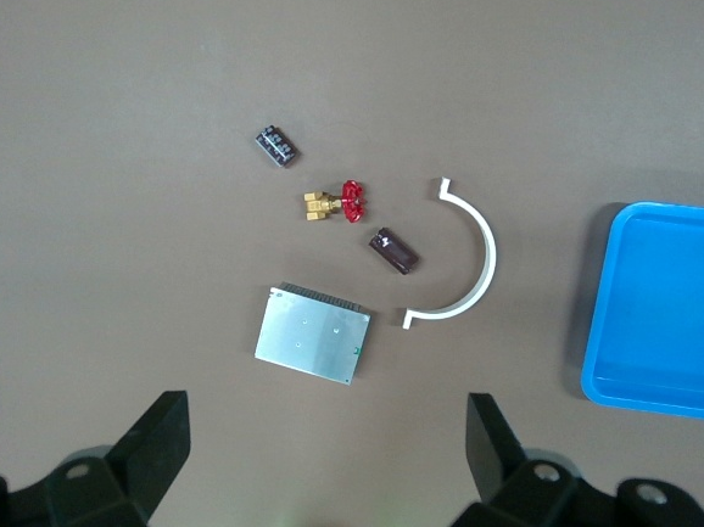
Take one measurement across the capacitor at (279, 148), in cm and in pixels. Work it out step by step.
Real span ≈ 5.1 cm
Edges: (262, 131), (291, 160)
Span in pixels = √((291 - 262)² + (160 - 131)²) = 41 px
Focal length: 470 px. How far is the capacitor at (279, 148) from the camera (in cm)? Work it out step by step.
Depth = focal length × real span / span in pixels = 470 × 5.1 / 41 = 58.5 cm
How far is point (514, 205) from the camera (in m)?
0.597
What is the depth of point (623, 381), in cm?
61.9
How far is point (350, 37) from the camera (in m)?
0.578
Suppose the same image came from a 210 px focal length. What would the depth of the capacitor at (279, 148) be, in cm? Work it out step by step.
Depth = focal length × real span / span in pixels = 210 × 5.1 / 41 = 26.1 cm
